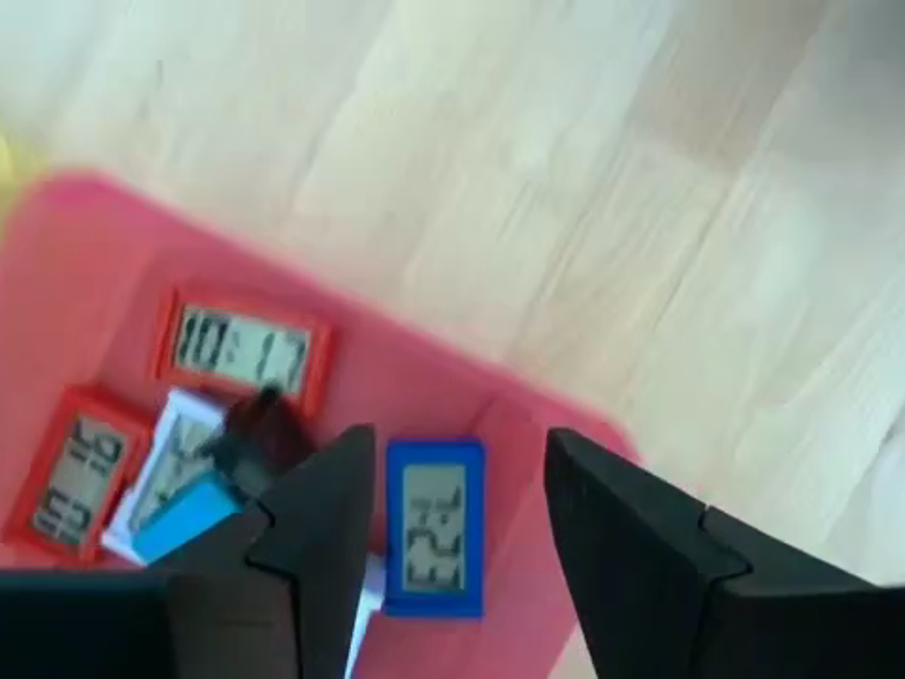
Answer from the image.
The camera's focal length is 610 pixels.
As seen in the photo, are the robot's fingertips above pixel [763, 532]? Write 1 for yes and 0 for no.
1
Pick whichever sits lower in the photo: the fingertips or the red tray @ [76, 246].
the fingertips
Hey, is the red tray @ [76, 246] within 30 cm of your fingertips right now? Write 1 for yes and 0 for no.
1
